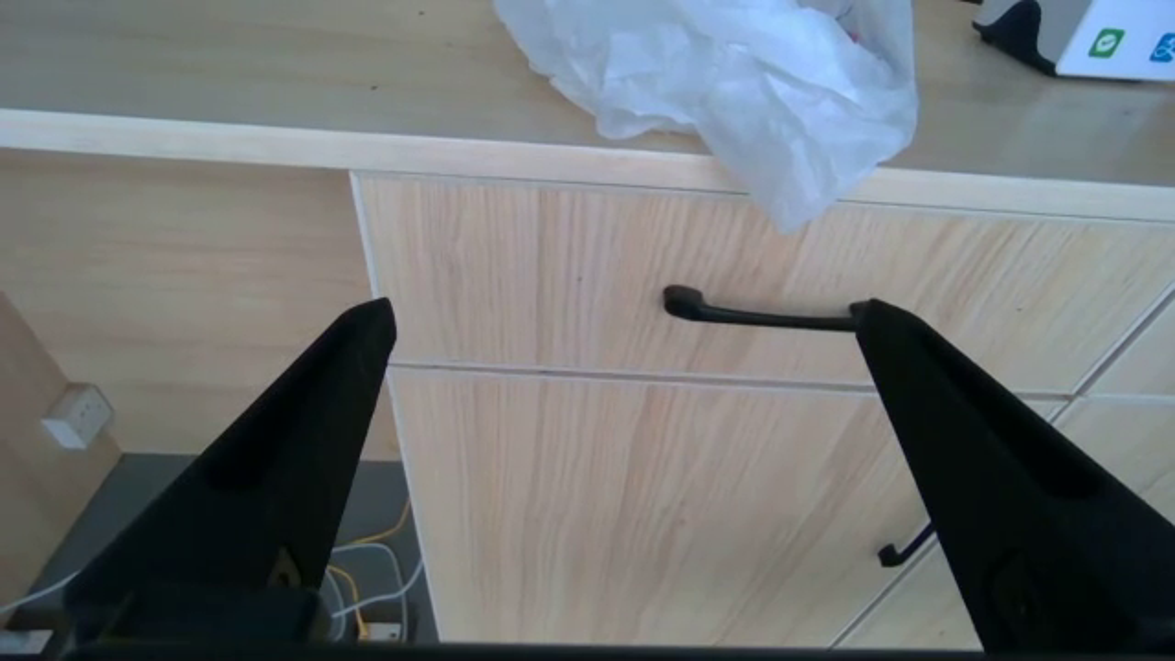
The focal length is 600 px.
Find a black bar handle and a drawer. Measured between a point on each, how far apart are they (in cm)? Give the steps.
Black bar handle: at (687, 305), depth ≈ 34.2 cm
Drawer: at (527, 268), depth ≈ 33.9 cm
Difference across the image ≈ 9.3 cm
Depth difference = 34.2 - 33.9 = 0.3 cm
Straight-line distance = √(difference across the image² + depth difference²) = √(9.3² + 0.3²) = 9.3 cm
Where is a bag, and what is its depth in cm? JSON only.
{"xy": [777, 76], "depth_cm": 23.6}
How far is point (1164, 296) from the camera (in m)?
0.36
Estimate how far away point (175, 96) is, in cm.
30.3
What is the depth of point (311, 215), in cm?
85.6
